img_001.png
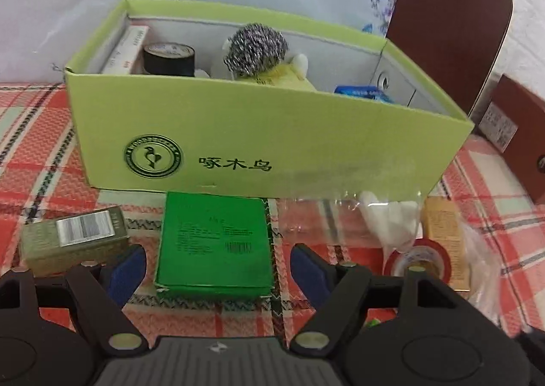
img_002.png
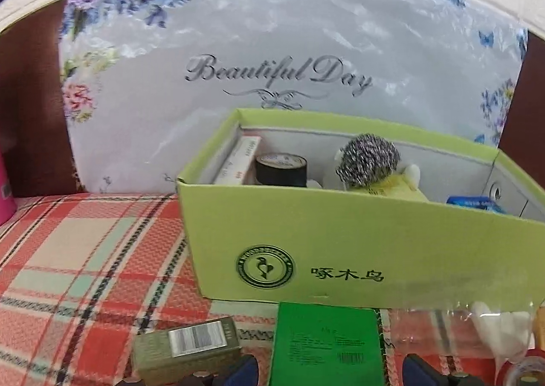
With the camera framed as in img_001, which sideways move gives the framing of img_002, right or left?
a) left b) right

a

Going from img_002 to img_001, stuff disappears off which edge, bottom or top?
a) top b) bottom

a

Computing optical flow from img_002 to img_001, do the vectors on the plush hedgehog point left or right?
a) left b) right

a

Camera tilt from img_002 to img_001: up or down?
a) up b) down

b

